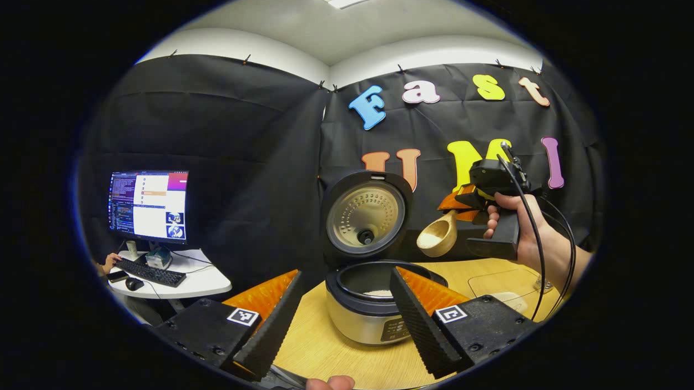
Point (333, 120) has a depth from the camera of 1.082m.
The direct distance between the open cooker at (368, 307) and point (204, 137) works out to 0.955m.
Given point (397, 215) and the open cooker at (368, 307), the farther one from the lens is point (397, 215).
